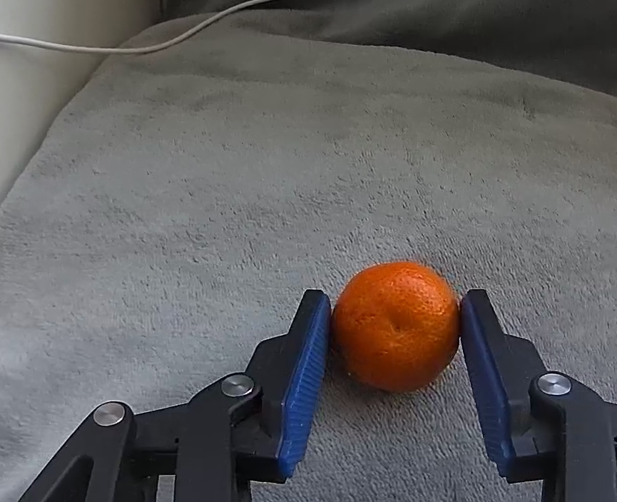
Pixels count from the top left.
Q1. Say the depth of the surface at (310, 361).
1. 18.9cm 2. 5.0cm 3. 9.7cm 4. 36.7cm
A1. 3. 9.7cm

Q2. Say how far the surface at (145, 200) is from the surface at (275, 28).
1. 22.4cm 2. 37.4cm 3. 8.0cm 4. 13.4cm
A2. 4. 13.4cm

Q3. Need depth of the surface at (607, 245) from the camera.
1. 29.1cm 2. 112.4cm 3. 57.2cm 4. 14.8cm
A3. 4. 14.8cm

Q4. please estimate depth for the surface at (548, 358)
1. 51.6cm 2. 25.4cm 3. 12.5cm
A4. 3. 12.5cm

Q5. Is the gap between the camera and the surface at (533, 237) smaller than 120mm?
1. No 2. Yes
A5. 1. No

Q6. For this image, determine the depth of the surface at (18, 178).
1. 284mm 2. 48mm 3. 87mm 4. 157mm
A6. 4. 157mm

